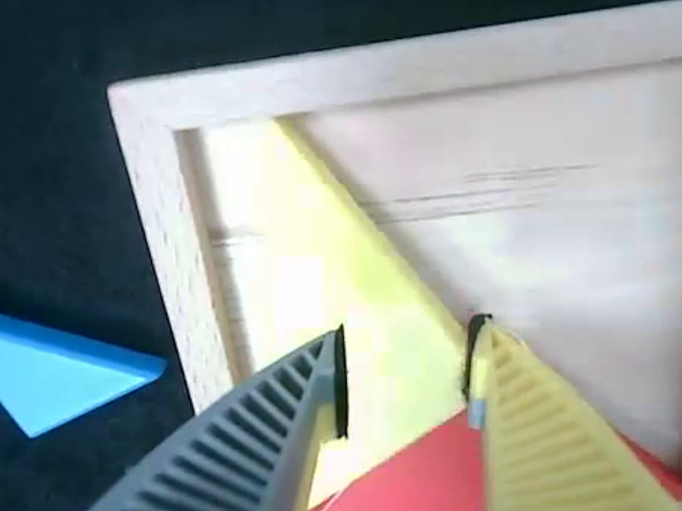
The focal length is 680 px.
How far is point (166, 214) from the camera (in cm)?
13.3
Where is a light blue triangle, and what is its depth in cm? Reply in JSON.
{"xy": [41, 367], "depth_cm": 14.7}
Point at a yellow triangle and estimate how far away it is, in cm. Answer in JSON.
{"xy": [291, 273], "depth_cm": 14.2}
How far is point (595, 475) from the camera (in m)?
0.09
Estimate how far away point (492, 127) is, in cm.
12.7
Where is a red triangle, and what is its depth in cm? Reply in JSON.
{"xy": [411, 474], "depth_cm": 15.7}
